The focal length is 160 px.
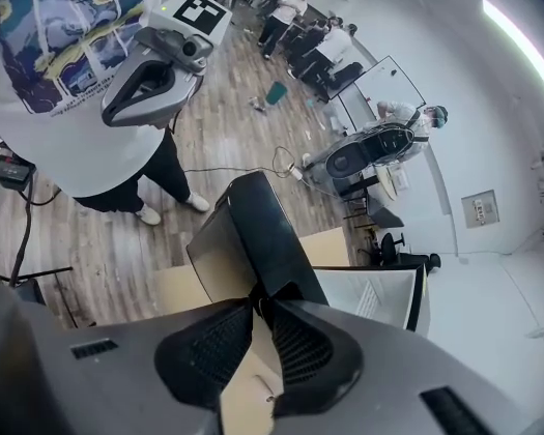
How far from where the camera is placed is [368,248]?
2.567 meters

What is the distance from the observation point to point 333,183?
7.723 ft

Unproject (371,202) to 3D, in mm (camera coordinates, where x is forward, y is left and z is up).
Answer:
(2023, -1405, 215)

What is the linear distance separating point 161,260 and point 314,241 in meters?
1.067

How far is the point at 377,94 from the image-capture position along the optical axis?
2148mm

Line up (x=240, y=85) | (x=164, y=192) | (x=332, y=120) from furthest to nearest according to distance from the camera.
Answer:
(x=332, y=120)
(x=240, y=85)
(x=164, y=192)

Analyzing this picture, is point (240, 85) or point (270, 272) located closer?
point (270, 272)

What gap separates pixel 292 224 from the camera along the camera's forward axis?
1731 millimetres

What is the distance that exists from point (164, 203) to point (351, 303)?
137.8cm

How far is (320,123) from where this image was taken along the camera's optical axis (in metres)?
2.648

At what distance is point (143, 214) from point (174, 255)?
0.375m

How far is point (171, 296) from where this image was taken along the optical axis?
40.5 centimetres

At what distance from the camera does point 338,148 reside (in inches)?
58.02

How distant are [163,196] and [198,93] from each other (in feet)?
4.329

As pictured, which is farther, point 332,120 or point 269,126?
point 332,120

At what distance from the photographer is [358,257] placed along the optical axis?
233.3 cm

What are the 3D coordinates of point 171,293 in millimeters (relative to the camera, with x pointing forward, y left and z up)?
(407, 313, -239)

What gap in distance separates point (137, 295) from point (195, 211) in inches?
30.81

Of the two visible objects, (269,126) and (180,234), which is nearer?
(180,234)

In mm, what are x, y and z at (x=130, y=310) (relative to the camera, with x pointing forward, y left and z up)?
(766, 1001, -659)

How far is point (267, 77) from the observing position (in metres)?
2.208

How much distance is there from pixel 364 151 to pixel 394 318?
1.441 meters

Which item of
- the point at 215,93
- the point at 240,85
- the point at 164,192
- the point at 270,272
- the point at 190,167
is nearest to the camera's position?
the point at 270,272
